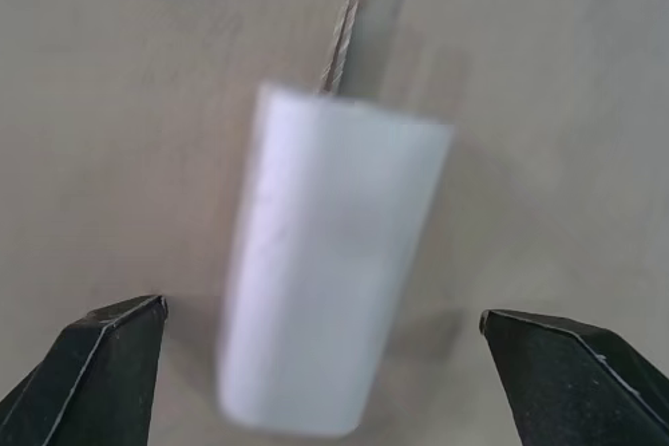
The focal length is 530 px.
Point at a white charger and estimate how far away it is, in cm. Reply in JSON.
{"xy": [331, 261], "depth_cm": 8.7}
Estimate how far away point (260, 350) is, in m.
0.095
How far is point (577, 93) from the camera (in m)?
0.100
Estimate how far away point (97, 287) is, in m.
0.102
